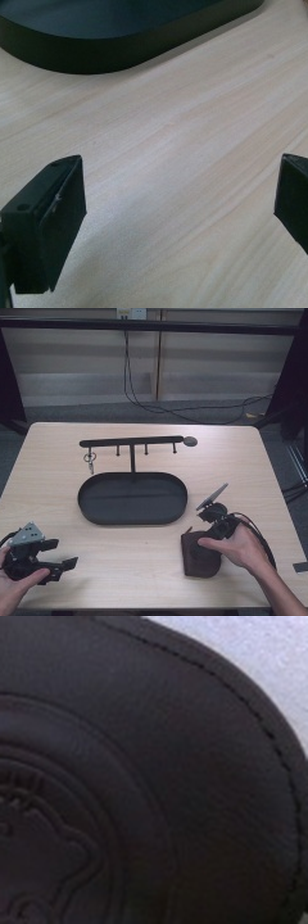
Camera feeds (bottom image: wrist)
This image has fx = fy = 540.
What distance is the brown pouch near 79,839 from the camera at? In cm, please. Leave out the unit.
8.9

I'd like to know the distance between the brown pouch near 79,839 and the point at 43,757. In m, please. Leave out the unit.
0.015

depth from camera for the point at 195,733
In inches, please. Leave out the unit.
3.4

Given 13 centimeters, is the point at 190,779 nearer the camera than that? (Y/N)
Y

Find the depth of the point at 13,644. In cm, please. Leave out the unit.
8.7

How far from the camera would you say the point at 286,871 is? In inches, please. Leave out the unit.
3.5

